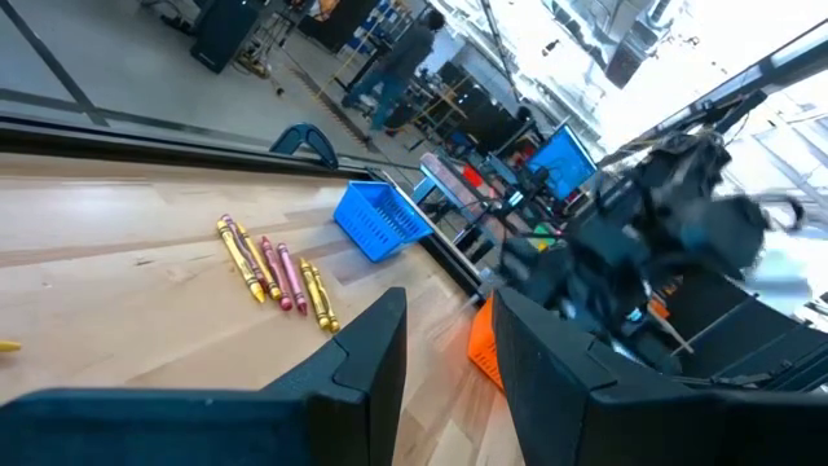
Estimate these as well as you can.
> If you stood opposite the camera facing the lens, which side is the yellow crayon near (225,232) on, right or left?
Right.
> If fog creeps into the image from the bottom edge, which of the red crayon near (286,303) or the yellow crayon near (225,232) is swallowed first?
The red crayon.
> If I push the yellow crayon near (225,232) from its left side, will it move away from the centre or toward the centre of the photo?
Toward the centre.
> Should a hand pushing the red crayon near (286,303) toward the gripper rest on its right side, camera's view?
No.
